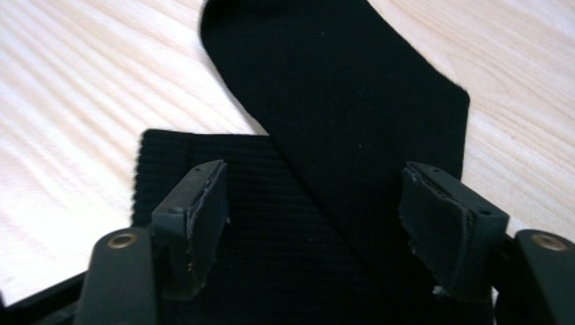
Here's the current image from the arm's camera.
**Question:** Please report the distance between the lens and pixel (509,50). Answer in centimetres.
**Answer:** About 14.3 centimetres.

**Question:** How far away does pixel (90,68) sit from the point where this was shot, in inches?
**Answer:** About 5.4 inches.

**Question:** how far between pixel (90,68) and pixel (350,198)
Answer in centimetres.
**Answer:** About 13.3 centimetres.

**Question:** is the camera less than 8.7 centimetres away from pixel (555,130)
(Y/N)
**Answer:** N.

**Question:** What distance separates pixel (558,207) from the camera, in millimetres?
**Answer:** About 117 millimetres.

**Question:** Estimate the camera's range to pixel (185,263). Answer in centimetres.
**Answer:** About 6.4 centimetres.

